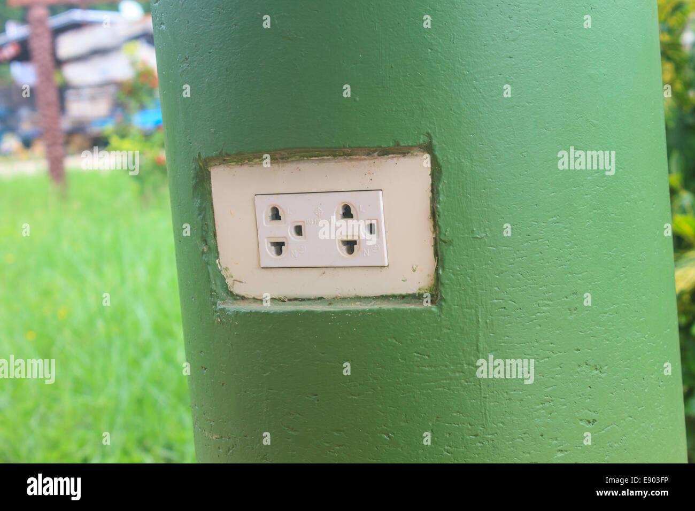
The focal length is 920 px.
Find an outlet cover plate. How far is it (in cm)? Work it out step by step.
Pixel: (322, 179)
Opposite edges: (216, 223), (433, 225)
Apparent size = √((433 - 216)² + (225 - 223)²) = 217 px
Real size ≈ 11.8 cm
Depth = focal length · real size / apparent size = 920 · 11.8 / 217 = 50.0 cm
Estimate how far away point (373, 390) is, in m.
0.499
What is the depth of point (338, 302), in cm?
50.5
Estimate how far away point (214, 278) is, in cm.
52.4
